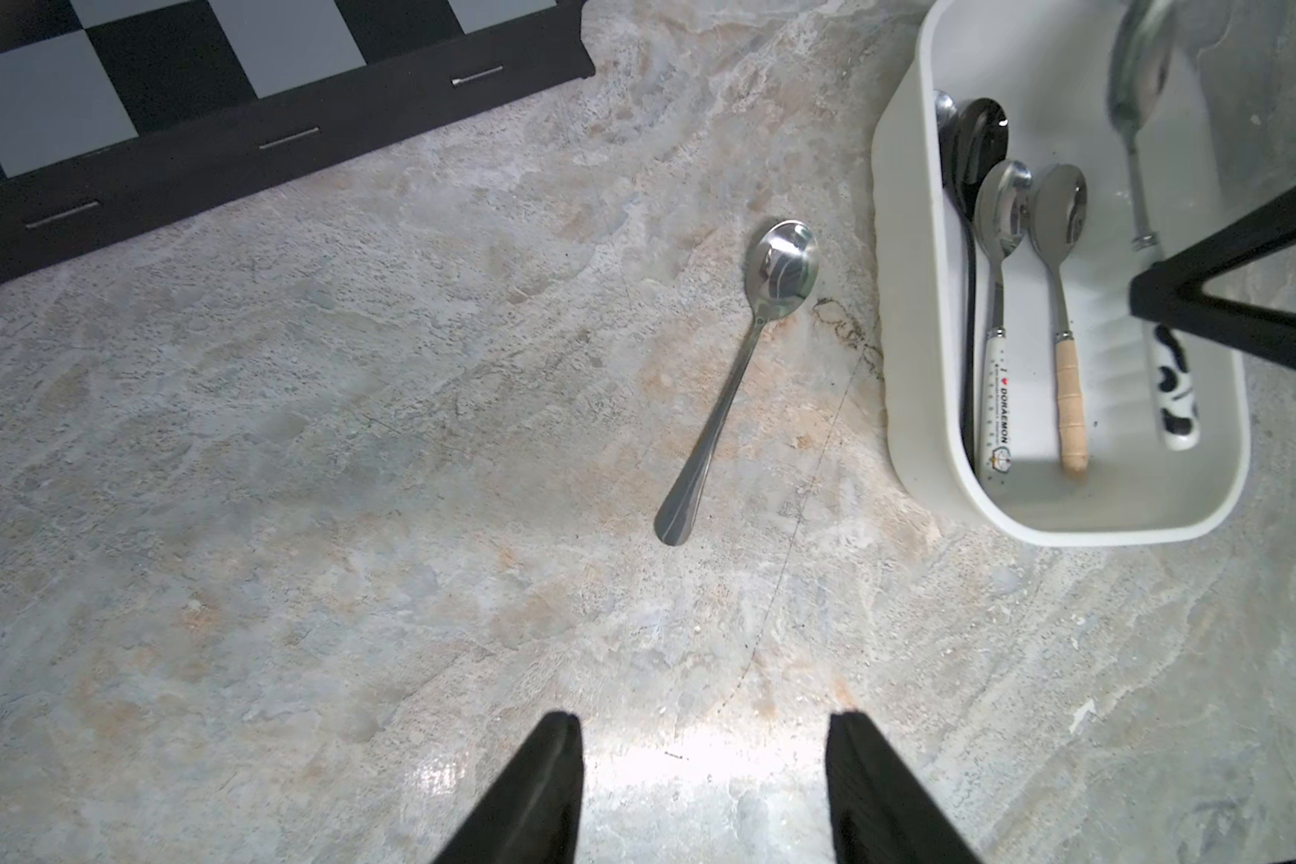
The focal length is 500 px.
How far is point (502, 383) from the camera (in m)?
0.232
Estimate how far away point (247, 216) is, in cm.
21.7
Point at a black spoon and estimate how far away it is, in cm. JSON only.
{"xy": [974, 137], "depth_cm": 28.0}
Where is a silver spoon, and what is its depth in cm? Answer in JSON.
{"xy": [1058, 202], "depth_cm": 29.1}
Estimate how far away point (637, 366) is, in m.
0.246
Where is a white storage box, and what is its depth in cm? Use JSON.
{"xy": [1023, 53], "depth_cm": 26.5}
